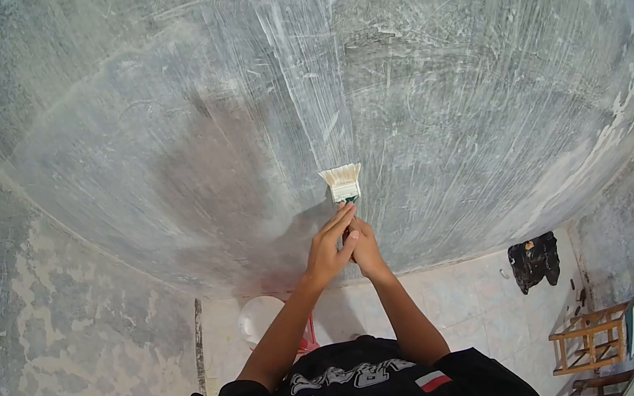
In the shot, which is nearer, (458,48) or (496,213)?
(458,48)

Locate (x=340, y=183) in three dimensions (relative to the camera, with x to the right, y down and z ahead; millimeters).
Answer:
(51, -32, 547)

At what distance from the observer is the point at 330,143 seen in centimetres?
46.0

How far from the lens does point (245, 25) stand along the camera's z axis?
0.822ft

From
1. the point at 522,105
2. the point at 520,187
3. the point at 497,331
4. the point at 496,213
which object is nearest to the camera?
the point at 522,105

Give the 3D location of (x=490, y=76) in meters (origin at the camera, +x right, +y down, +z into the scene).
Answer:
(0.314, -0.219, 0.334)

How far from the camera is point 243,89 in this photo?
337mm

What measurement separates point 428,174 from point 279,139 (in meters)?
0.37

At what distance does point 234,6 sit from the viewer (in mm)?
225

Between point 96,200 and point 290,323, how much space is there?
59.7cm

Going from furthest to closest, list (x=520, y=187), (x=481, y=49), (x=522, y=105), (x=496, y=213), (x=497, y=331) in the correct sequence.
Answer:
(x=497, y=331)
(x=496, y=213)
(x=520, y=187)
(x=522, y=105)
(x=481, y=49)

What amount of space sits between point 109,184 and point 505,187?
3.784 ft

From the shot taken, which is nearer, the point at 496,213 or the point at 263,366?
the point at 263,366

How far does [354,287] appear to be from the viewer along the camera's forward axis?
1.43 meters

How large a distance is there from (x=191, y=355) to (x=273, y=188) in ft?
4.29

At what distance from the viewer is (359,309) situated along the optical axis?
4.528ft

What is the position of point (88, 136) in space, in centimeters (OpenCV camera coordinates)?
(-43.8, -12.3, 32.1)

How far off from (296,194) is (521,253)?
180.5 centimetres

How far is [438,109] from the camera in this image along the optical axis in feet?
1.33

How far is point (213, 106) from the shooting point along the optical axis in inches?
13.80

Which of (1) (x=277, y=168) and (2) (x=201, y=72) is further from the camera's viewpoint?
(1) (x=277, y=168)

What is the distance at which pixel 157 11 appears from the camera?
0.20 metres

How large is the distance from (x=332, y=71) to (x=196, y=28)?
0.20m
